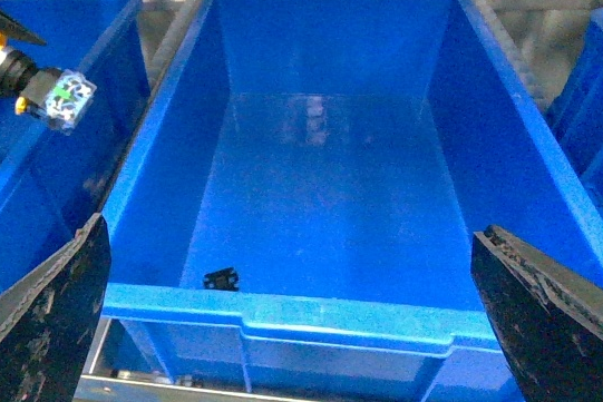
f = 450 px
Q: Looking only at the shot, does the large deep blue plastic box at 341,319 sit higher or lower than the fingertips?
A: In the shot, the large deep blue plastic box at 341,319 appears lower than the fingertips.
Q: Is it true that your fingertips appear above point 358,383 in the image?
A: Yes.
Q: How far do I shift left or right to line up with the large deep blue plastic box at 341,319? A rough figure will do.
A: My estimate is 4 cm to the right.
